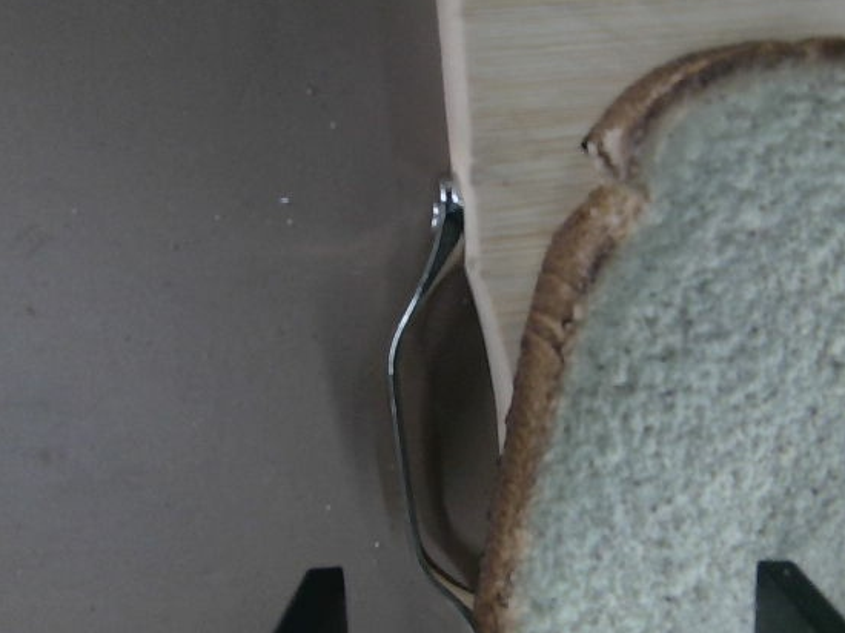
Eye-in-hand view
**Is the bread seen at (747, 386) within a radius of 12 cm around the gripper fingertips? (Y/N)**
Y

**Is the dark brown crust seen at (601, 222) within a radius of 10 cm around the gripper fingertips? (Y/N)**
Y

